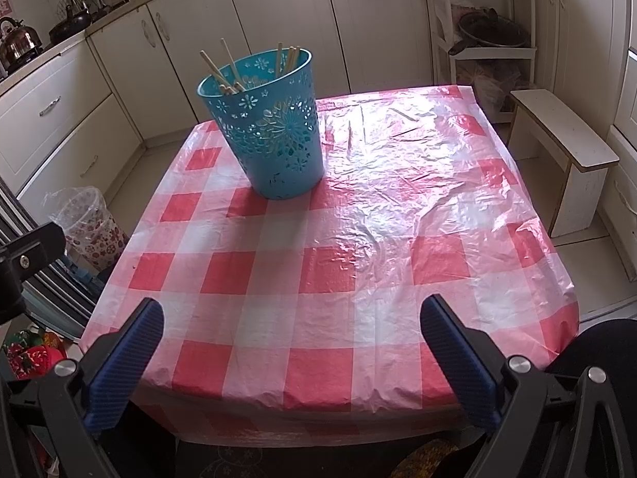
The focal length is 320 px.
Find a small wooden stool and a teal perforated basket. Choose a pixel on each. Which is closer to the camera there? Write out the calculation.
Small wooden stool: pixel (545, 121), depth ~ 62.0 cm
Teal perforated basket: pixel (268, 123), depth ~ 31.9 cm
Depths: 31.9 < 62.0
Closer: teal perforated basket
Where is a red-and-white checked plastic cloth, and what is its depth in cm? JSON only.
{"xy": [293, 340], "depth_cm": 26.4}
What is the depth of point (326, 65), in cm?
121.1
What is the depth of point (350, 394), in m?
0.215
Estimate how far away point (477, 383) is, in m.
0.069
